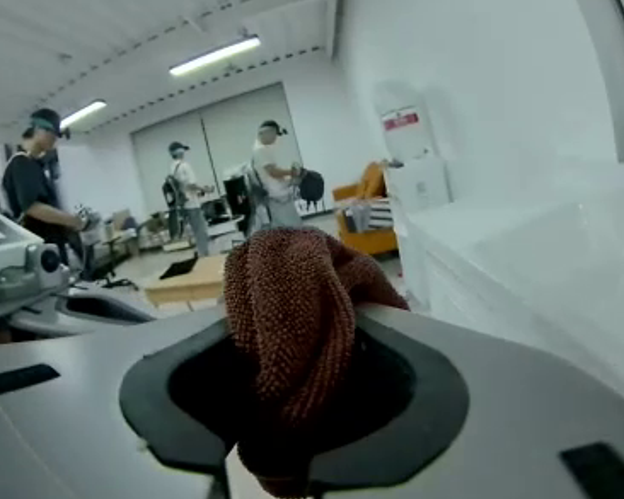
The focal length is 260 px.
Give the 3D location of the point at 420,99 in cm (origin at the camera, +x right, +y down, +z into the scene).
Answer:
(66.4, -84.4, 129.6)

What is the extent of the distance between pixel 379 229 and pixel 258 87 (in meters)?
3.123

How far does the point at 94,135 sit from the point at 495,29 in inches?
224.21

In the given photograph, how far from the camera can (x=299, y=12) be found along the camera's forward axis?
7.852 feet

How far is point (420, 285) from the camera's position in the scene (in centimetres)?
155.1

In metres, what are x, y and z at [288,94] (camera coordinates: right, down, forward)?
(-0.344, -2.420, 3.553)

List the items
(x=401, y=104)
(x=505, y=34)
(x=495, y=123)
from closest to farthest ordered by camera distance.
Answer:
(x=505, y=34) < (x=495, y=123) < (x=401, y=104)

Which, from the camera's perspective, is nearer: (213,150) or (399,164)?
(399,164)

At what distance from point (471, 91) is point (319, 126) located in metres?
3.206

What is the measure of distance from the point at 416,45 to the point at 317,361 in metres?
1.690

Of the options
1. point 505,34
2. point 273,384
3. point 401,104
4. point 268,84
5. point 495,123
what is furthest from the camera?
point 268,84

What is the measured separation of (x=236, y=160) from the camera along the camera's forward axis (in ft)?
12.854

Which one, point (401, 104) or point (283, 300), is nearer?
point (283, 300)

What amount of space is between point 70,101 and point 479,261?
4769 mm

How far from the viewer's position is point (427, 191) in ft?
4.568

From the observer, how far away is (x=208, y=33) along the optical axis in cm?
211.5

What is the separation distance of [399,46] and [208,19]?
2.261 metres

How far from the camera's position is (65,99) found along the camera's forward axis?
7.839 ft

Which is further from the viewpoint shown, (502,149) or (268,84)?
(268,84)

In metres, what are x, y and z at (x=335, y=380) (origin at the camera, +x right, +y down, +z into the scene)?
(0.008, 0.043, 0.085)

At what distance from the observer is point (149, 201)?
4021mm

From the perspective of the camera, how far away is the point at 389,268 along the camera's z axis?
210.0 cm

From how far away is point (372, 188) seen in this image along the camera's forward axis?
104.62 inches
